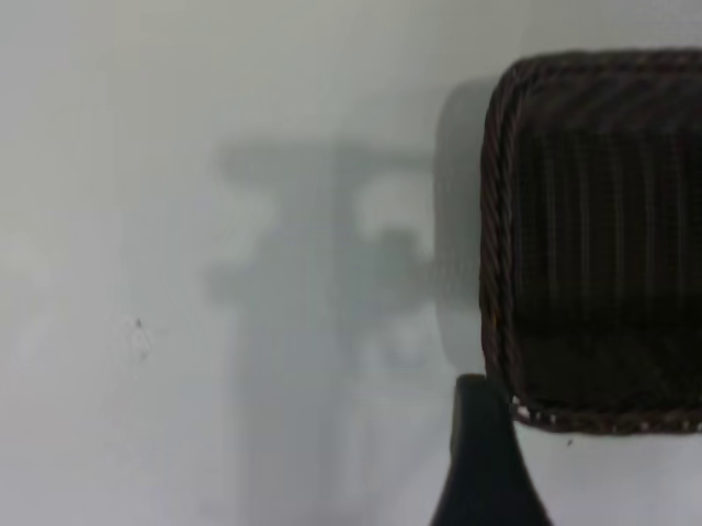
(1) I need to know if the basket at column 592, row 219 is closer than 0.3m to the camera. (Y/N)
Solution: N
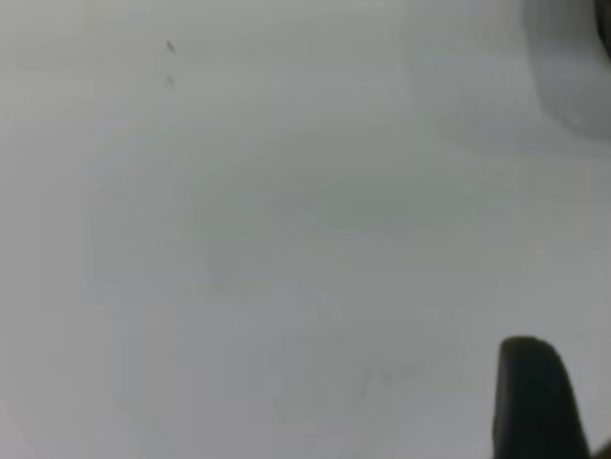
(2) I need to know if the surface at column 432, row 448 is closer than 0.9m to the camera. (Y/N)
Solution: Y
